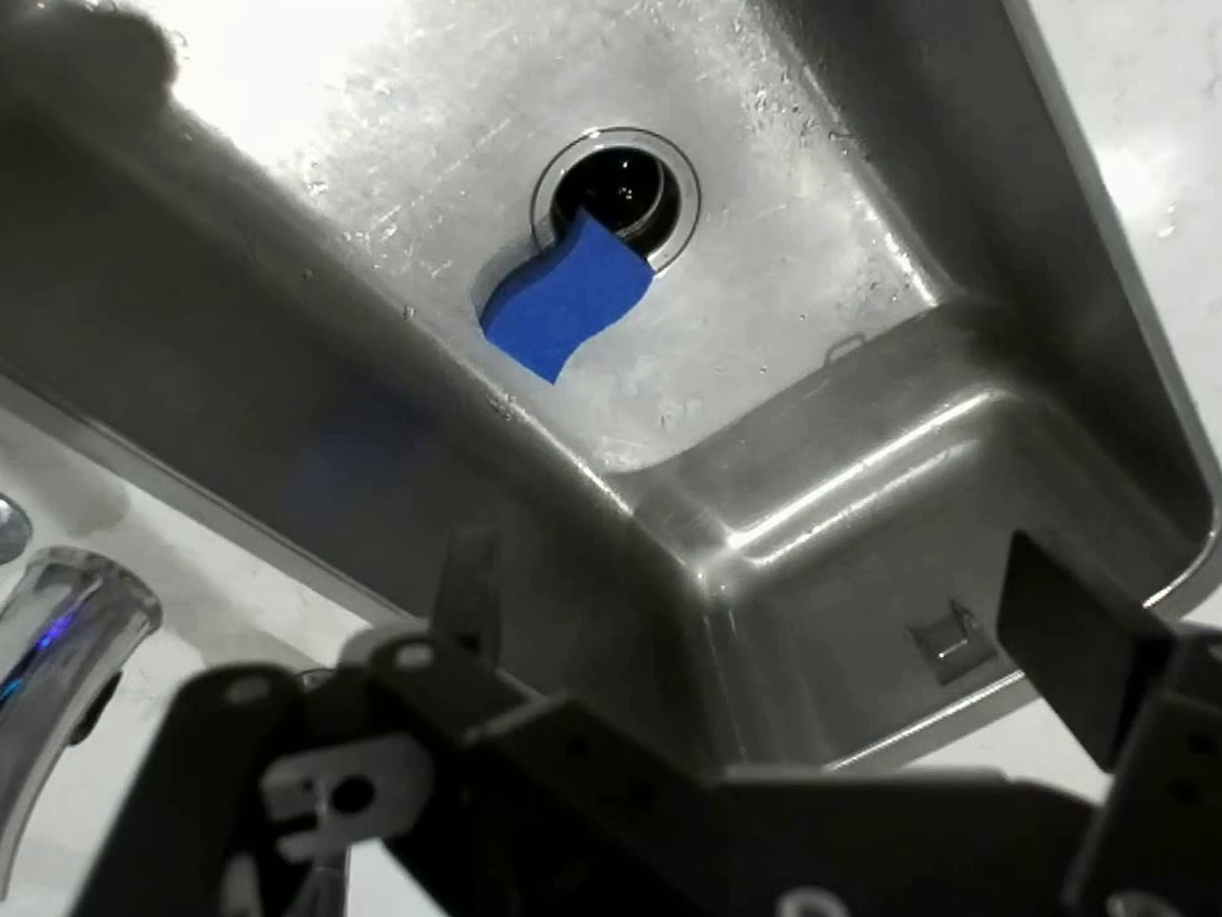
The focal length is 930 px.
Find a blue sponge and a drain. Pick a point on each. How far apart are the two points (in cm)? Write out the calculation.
Blue sponge: pixel (581, 284), depth: about 64.9 cm
Drain: pixel (620, 176), depth: about 63.5 cm
Difference across the image: about 7.6 cm
Depth difference = 64.9 - 63.5 = 1.4 cm
Straight-line distance = sqrt(difference across the image^2 + depth difference^2) = sqrt(7.6^2 + 1.4^2) = 7.7 cm
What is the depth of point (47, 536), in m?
0.437
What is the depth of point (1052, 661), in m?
0.145
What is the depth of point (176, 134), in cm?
55.2
